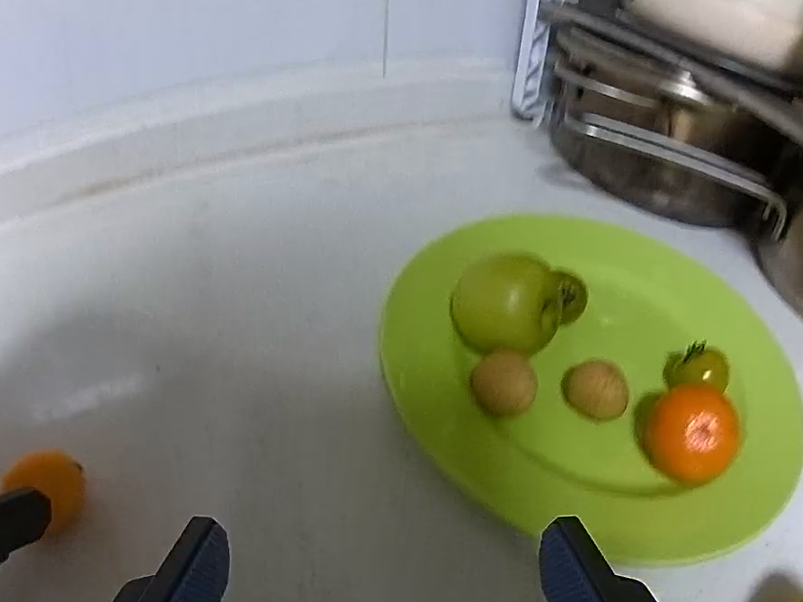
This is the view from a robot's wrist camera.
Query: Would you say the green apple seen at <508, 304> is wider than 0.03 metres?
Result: Yes
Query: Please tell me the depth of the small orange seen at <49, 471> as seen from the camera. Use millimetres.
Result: Approximately 184 millimetres.
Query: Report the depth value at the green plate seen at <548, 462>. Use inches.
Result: The camera is 8.6 inches from the green plate seen at <548, 462>.
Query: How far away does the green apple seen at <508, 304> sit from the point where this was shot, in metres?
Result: That's 0.230 metres.
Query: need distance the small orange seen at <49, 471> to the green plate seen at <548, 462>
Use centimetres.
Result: 20.0 centimetres
